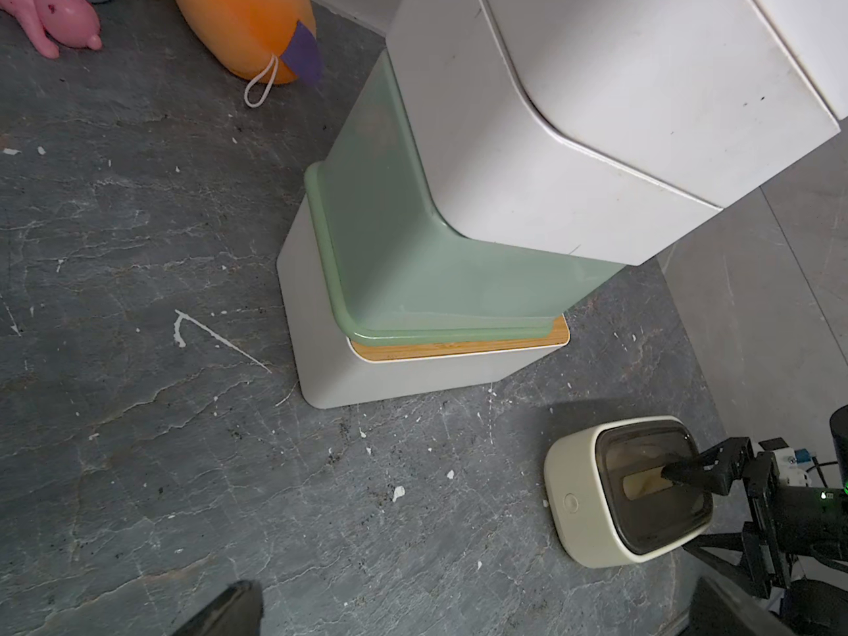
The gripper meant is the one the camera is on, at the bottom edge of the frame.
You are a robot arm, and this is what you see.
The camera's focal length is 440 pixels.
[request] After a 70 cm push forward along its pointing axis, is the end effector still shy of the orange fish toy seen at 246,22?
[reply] no
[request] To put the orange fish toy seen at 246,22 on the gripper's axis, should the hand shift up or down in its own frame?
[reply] up
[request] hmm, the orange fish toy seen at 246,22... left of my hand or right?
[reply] left
